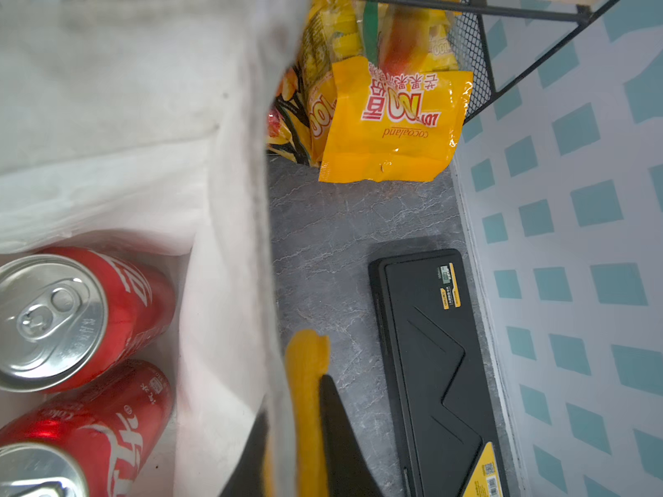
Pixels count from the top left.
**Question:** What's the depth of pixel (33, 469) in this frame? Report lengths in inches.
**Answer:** Pixel (33, 469) sits about 4 inches away.

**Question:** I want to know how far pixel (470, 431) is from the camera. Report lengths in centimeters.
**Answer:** Looks like 28 centimeters.

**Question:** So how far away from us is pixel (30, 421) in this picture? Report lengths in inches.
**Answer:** About 4 inches.

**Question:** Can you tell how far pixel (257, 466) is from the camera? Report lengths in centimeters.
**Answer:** Depth: 6 centimeters.

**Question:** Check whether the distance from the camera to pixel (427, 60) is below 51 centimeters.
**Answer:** Yes.

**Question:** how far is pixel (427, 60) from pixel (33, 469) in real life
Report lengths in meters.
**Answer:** approx 0.32 meters

